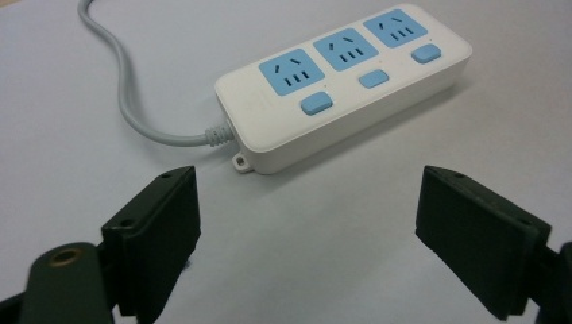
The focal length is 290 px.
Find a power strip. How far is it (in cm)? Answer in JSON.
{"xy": [302, 97], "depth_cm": 18.1}
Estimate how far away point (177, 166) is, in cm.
19.8
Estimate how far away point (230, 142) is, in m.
0.205
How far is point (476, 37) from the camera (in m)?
0.245
